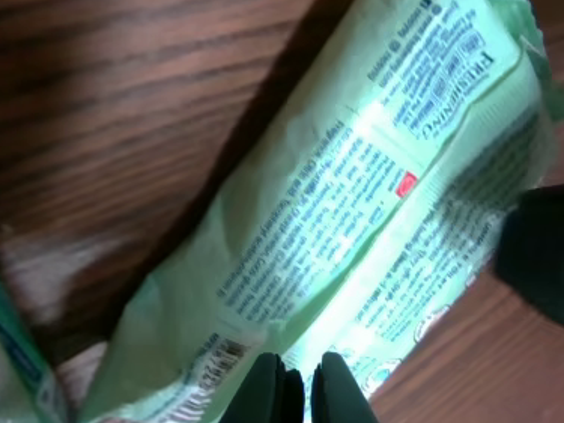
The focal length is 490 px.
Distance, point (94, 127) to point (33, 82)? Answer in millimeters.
roughly 13 millimeters
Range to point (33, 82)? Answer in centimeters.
roughly 8.5 centimeters
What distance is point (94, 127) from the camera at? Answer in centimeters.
roughly 9.2 centimeters
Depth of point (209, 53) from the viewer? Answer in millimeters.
roughly 97 millimeters
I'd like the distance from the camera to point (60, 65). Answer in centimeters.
roughly 8.6 centimeters
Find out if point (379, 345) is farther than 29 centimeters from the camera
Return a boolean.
false
